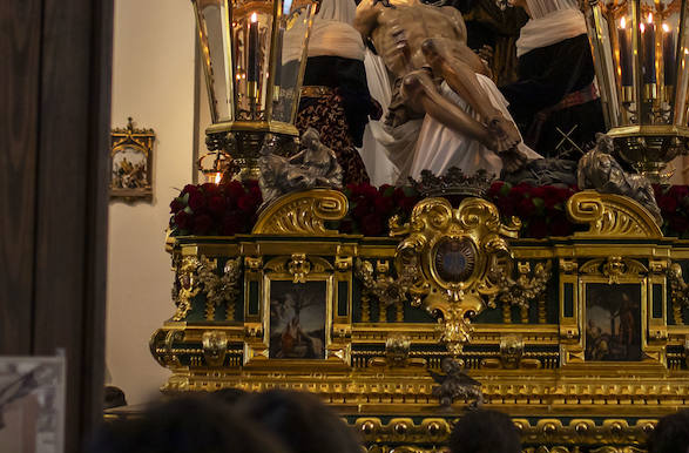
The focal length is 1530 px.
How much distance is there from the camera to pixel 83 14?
345cm

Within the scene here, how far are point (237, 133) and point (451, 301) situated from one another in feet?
3.98

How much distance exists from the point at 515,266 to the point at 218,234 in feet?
4.10

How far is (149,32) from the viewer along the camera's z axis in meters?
14.0

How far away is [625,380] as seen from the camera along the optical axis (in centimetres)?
608

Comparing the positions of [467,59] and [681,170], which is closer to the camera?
[467,59]

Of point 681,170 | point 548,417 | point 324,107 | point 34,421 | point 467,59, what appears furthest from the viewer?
point 681,170

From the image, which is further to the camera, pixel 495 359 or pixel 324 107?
pixel 324 107

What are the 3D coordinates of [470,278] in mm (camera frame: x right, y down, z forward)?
(519, 216, 6319)

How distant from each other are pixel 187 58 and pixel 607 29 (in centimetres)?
770

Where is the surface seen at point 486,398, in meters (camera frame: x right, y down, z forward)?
(0.56, 0.68, 6.05)

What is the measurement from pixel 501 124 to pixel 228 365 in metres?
2.11

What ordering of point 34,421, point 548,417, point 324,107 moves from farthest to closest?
point 324,107 → point 548,417 → point 34,421

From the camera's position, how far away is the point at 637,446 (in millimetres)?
5981

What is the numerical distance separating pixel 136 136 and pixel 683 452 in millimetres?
10439

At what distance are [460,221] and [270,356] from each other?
96cm

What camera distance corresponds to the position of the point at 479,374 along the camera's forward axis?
6155 millimetres

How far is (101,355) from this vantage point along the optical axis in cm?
339

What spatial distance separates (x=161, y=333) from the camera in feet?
20.6

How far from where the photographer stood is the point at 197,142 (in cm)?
1389

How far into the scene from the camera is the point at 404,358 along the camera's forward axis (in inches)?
245

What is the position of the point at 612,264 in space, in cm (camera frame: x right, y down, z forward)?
(110, 16, 628)
